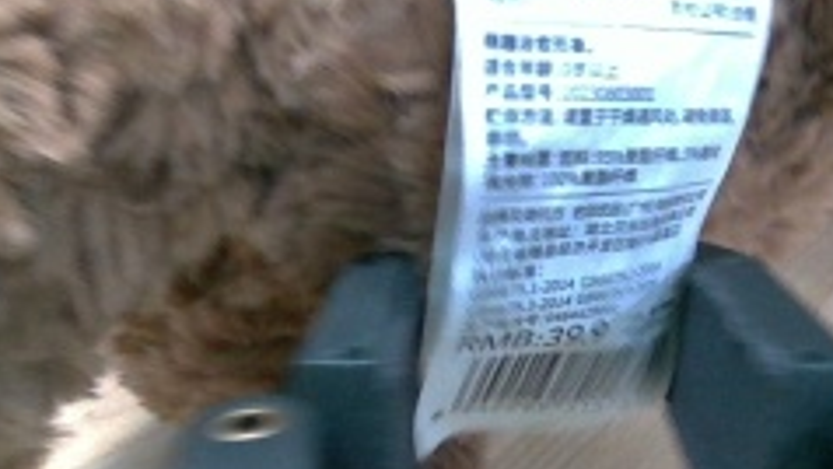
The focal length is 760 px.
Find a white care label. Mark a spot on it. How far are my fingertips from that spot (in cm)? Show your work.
Where the fingertips would meet: at (568, 328), depth: about 11.2 cm
White care label: at (610, 5), depth: about 8.5 cm
Ahead = object depth - fingertip depth = 8.5 - 11.2 = -2.7 cm
Right of the fingertips: about 0.2 cm
Down from the fingertips: about -3.7 cm
Distance = sqrt(ahead^2 + right^2 + down^2) = sqrt((-2.7)^2 + 0.2^2 + (-3.7)^2) = 4.6 cm
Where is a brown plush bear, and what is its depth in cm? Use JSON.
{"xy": [85, 106], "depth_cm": 8.2}
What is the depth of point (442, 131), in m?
0.089
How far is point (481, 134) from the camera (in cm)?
8.4
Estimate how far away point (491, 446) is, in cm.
15.7
